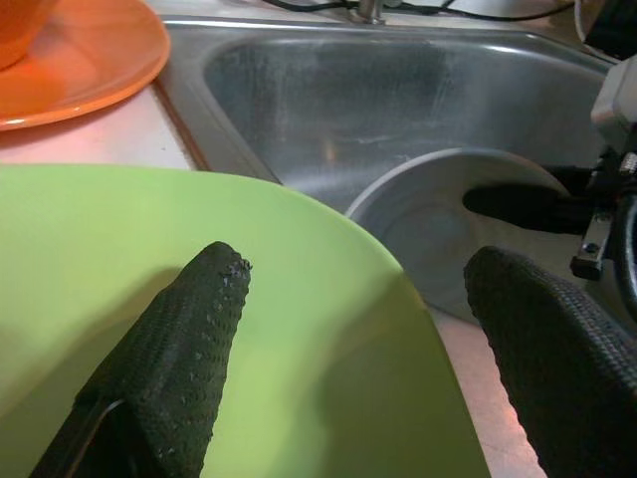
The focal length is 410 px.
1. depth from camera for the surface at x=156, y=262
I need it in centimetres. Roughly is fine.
11 cm.
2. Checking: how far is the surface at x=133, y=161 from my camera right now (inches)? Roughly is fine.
7 in.
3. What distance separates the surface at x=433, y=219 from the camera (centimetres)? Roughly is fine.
24 cm.
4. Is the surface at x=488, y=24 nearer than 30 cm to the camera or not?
No.
